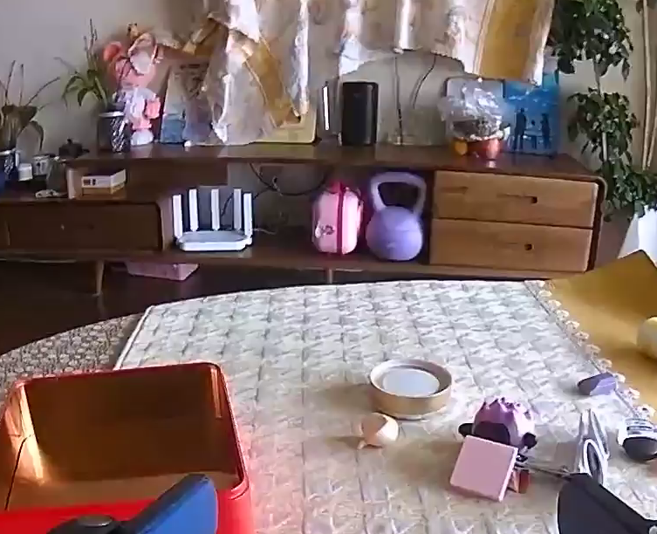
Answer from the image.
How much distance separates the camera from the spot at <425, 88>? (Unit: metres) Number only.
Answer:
2.17
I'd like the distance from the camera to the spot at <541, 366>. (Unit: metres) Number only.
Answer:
0.67
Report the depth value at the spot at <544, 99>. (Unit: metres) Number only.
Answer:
2.09
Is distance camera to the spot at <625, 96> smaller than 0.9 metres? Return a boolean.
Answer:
False
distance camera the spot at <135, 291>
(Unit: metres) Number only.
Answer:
2.20
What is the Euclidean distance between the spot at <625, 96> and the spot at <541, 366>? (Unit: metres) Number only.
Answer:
1.59
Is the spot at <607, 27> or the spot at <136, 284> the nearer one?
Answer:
spot at <607, 27>
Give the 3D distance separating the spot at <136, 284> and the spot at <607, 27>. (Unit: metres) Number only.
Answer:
1.76
